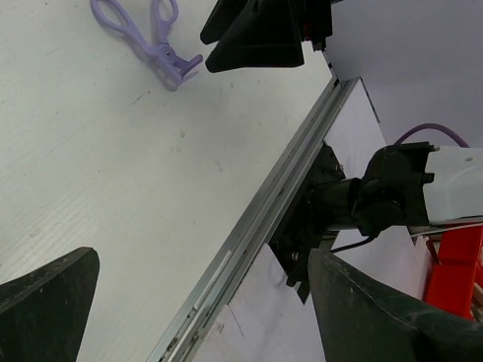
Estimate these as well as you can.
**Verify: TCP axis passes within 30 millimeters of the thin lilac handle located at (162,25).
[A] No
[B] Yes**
A

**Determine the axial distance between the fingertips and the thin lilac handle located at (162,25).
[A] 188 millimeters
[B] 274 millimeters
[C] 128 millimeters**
B

